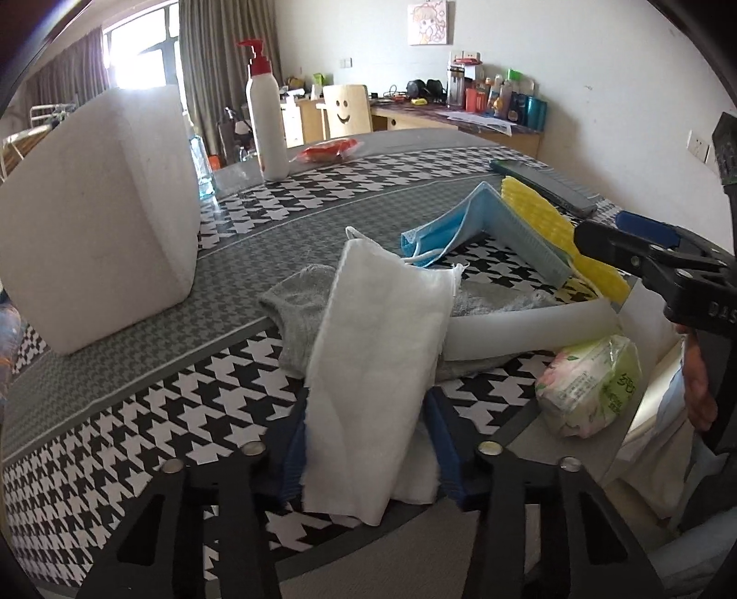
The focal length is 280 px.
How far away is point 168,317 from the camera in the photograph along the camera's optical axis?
0.17 metres

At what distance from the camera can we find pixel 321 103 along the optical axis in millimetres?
1100

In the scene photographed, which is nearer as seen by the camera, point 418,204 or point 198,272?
point 198,272

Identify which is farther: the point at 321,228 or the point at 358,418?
the point at 321,228

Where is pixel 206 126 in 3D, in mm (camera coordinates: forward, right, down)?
(2337, -1942, -2288)

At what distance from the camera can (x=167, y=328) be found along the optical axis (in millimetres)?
161

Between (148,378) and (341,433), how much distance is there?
133mm

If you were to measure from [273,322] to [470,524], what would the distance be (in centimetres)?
14.9

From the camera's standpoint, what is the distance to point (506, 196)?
0.17 meters

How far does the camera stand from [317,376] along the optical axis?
0.11 meters

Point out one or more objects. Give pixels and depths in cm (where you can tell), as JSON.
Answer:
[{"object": "blue face mask", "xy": [442, 231], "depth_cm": 17.8}, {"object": "red wrapper", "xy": [330, 150], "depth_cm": 34.1}, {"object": "folded white cloth", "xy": [383, 332], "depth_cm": 11.4}, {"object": "white pump bottle", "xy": [267, 111], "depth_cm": 24.9}, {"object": "grey sock", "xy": [295, 314], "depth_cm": 15.0}, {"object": "white foam box", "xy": [102, 231]}]

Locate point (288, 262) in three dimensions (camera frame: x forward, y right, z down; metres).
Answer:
(0.201, -0.061, -0.043)

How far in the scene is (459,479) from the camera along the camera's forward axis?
0.07 m

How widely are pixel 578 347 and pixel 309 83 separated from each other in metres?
3.10

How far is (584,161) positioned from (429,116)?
0.66m

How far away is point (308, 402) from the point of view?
0.340 feet

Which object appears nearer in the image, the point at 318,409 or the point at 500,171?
the point at 318,409

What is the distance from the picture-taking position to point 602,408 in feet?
0.33
